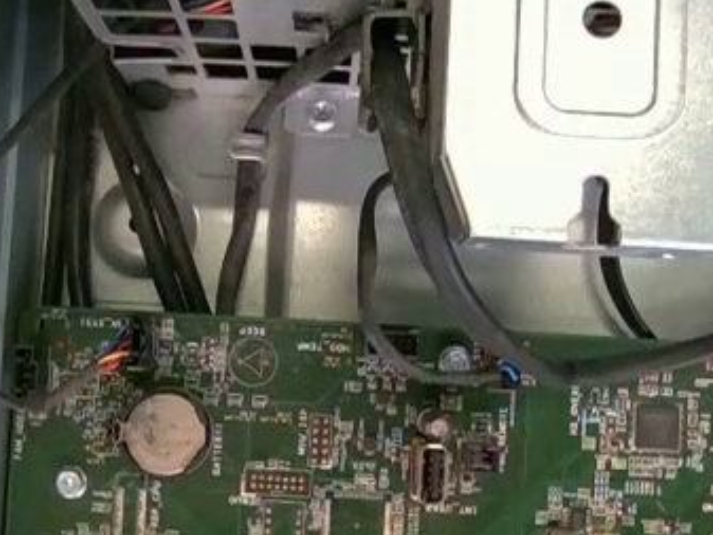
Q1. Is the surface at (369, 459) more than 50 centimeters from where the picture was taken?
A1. No

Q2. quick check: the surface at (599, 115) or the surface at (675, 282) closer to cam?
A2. surface at (599, 115)

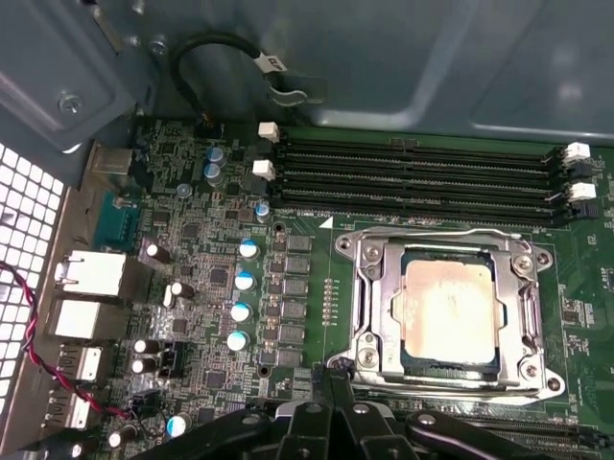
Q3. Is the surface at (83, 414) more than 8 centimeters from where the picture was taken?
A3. Yes

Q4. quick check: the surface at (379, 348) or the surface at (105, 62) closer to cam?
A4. surface at (105, 62)

